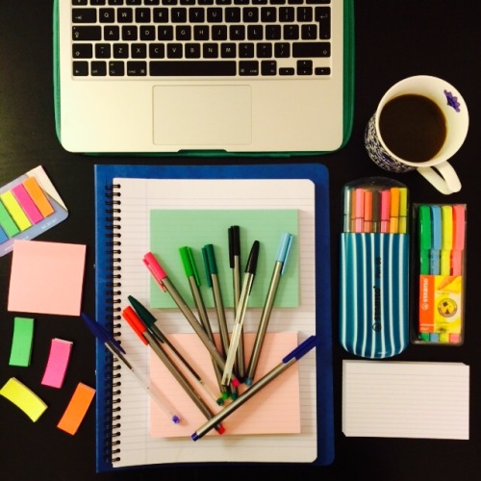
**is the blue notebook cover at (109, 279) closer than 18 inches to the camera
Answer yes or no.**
No

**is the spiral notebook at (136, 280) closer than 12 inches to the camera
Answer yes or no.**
No

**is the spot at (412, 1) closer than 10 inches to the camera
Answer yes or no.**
No

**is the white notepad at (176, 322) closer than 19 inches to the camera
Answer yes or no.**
No

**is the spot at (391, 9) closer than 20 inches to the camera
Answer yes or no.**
No

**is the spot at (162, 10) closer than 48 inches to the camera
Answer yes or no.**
Yes

